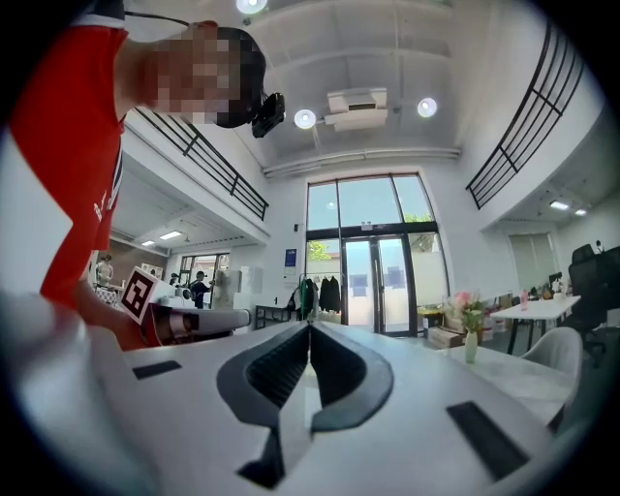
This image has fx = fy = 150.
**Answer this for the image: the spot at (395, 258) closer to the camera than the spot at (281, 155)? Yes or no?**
yes

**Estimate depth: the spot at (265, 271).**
369 cm

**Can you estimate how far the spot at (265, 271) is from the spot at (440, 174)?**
572 cm

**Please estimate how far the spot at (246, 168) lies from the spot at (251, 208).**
117 cm

